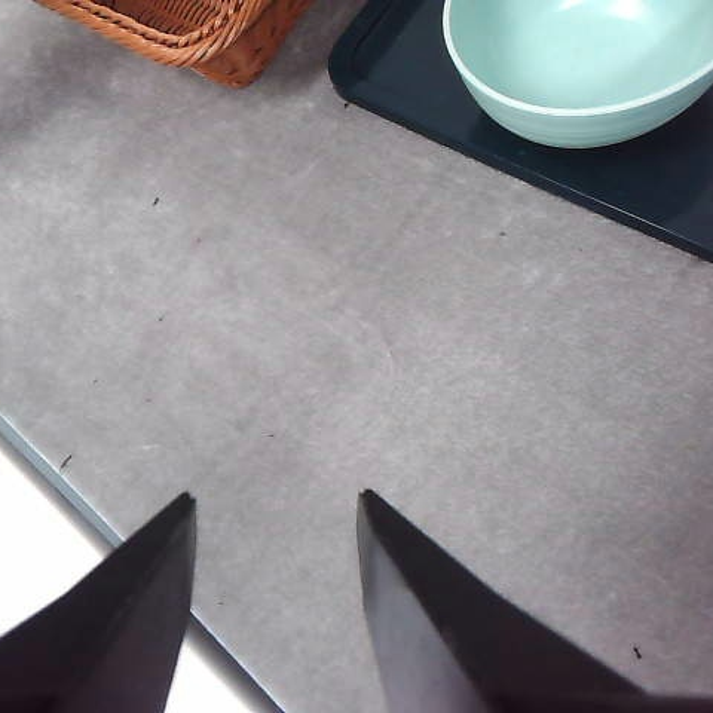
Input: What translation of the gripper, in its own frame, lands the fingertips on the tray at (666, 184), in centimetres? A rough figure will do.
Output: 17 right, then 4 up, then 19 forward
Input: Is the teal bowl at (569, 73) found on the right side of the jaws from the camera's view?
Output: Yes.
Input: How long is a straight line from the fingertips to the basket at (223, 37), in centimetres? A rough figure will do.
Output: 28
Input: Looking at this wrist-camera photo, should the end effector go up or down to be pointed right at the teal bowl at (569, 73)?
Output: up
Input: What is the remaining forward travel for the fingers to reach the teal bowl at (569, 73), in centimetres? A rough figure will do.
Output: 24
